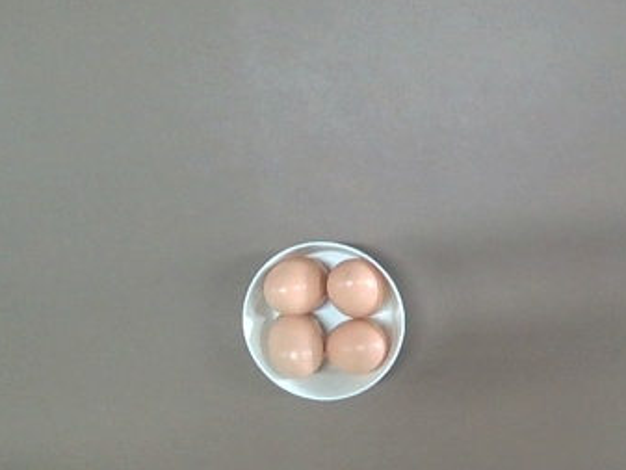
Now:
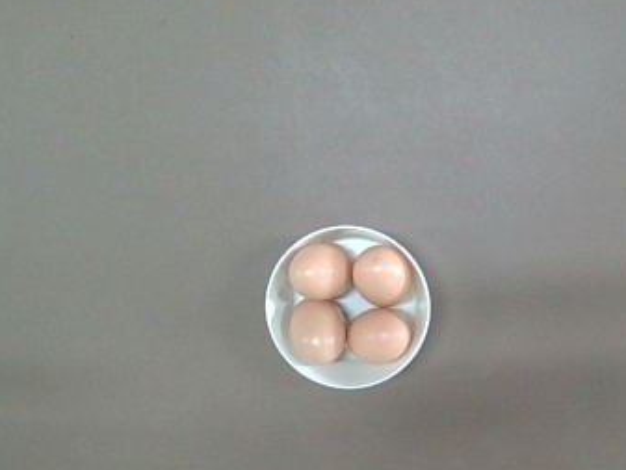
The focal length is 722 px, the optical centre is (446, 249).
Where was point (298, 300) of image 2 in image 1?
[274, 315]
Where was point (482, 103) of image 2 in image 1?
[447, 111]
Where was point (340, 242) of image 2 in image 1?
[314, 256]
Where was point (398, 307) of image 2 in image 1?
[374, 317]
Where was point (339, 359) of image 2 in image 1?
[318, 371]
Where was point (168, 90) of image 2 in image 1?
[135, 111]
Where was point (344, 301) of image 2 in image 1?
[321, 313]
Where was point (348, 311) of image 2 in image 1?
[325, 323]
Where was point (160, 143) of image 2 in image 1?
[131, 165]
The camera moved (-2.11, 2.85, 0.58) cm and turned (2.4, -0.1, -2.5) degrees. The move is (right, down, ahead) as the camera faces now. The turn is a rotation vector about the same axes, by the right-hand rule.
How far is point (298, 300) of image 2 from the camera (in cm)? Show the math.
Match in image 1: (274, 315)
Lens distortion: small
Without the rotation = (274, 315) rotated by (-2.4, 0.1, 2.5) degrees = (271, 338)
Parallax in y = 338 − 300 = 38 px
Pixels from centre = 338 − 249 = 89 px
Depth = (focal length × move down − pixels from centre × move ahead) ÷ parallax = (722 × 2.85 − 89 × 0.58) ÷ 38 = (2057.7 − 51.62) ÷ 38 = 2006.08 ÷ 38 = 52.8 cm
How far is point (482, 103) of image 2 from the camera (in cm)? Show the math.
Match in image 1: (447, 111)
Lens distortion: small
Without the rotation = (447, 111) rotated by (-2.4, 0.1, 2.5) degrees = (454, 142)
Parallax in y = 142 − 103 = 39 px
Pixels from centre = 142 − 249 = -107 px
Depth = (focal length × move down − pixels from centre × move ahead) ÷ parallax = (722 × 2.85 − (-107) × 0.58) ÷ 39 = (2057.7 − (-62.06)) ÷ 39 = 2119.76 ÷ 39 = 54.4 cm
